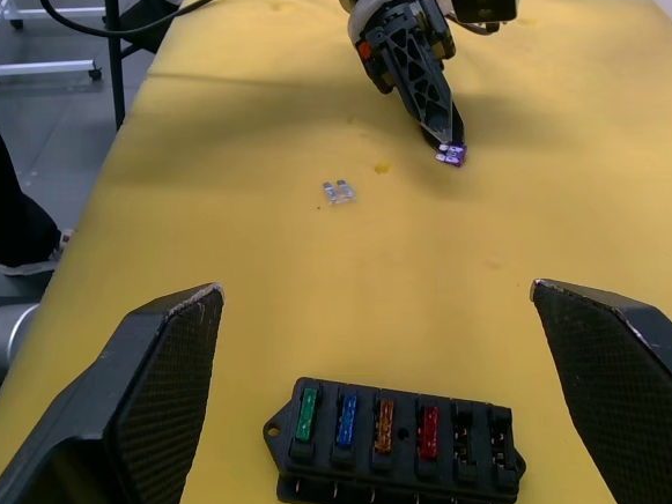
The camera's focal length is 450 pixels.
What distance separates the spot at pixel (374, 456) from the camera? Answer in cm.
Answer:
Somewhere near 17.2 cm.
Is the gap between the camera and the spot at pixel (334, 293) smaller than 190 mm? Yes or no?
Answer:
no
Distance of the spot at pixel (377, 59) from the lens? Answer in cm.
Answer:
It's roughly 32.3 cm from the lens.
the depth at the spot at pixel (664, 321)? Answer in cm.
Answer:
About 7.0 cm.
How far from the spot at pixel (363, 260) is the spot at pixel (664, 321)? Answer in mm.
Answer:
Just about 192 mm.
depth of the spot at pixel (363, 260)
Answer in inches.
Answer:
Somewhere near 10.2 in.
